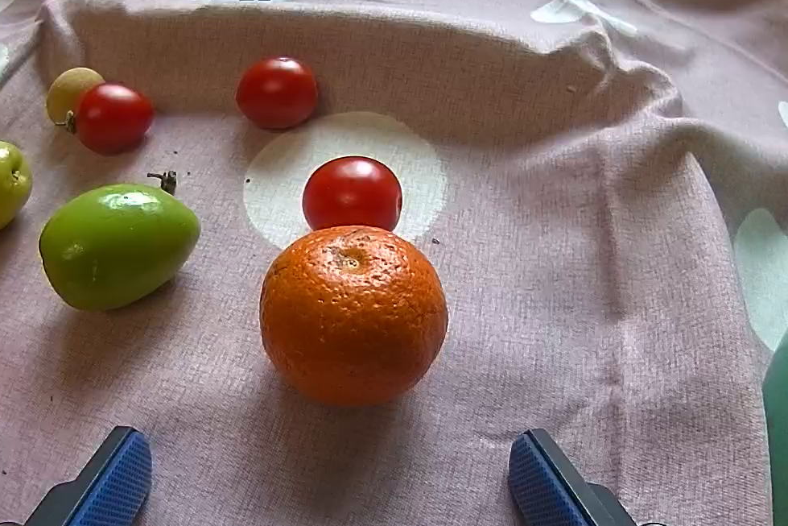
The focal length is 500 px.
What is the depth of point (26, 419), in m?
0.117
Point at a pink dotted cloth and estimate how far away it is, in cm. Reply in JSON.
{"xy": [579, 246], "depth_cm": 13.8}
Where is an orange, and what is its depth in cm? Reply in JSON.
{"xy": [354, 313], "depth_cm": 9.7}
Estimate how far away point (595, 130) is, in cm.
15.8
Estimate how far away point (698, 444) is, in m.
0.089
